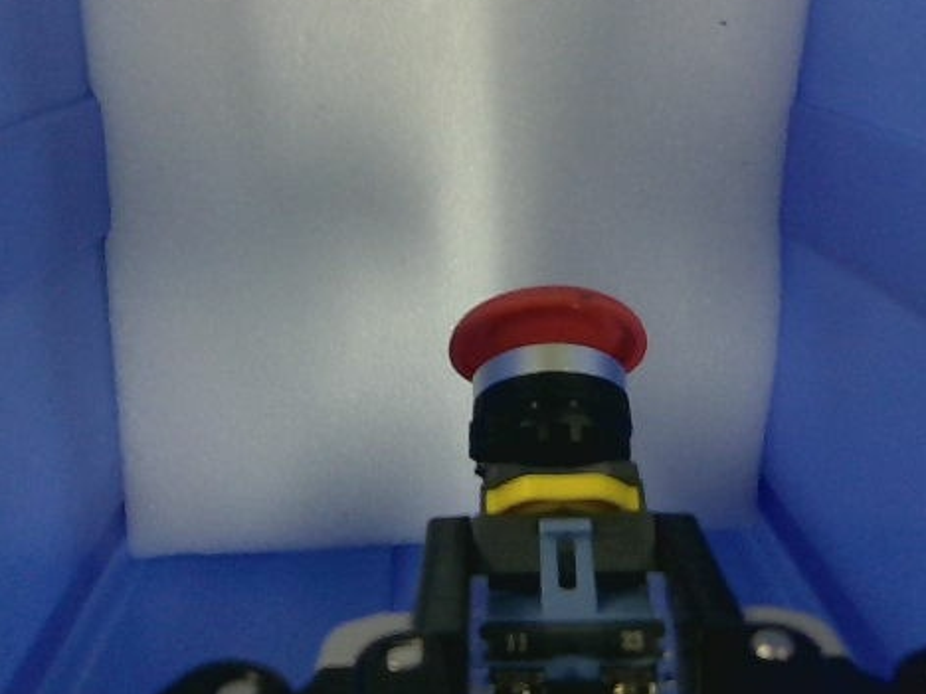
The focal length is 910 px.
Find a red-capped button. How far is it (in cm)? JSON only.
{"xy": [543, 313], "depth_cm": 16.8}
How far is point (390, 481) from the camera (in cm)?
25.8
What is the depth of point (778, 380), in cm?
25.4
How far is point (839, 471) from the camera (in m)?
0.22
